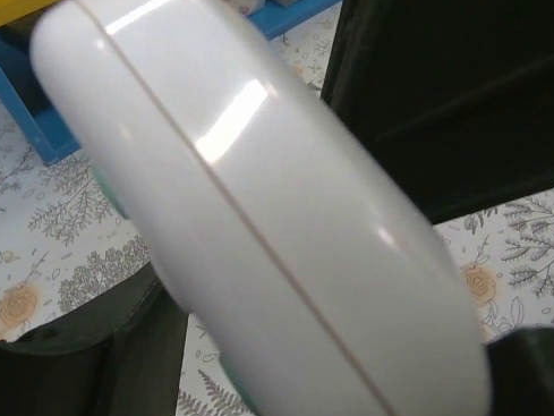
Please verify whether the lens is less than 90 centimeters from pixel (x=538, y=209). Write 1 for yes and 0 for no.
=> 1
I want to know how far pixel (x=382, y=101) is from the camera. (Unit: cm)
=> around 9.1 centimeters
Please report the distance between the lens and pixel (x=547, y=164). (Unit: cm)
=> around 8.9 centimeters
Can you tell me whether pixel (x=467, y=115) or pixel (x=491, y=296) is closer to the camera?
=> pixel (x=467, y=115)
